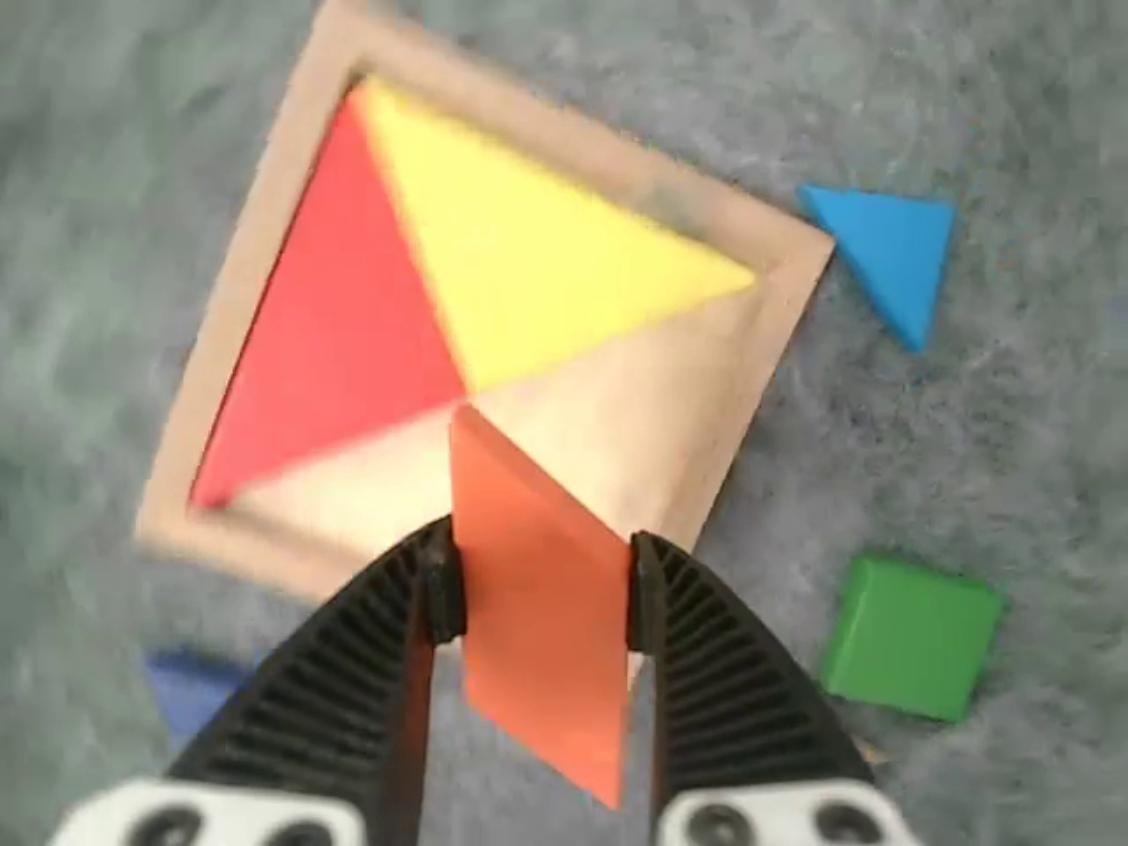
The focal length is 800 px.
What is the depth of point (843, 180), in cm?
19.0
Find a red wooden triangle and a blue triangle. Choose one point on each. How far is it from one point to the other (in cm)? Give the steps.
Red wooden triangle: pixel (346, 356), depth ≈ 18.9 cm
Blue triangle: pixel (890, 237), depth ≈ 18.4 cm
Offset in the image plane ≈ 12.9 cm
Depth offset = 18.9 − 18.4 = 0.5 cm
Total distance = √(offset in the image plane² + depth offset²) = √(12.9² + 0.5²) = 12.9 cm
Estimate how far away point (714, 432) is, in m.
0.193
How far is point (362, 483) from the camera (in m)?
0.199
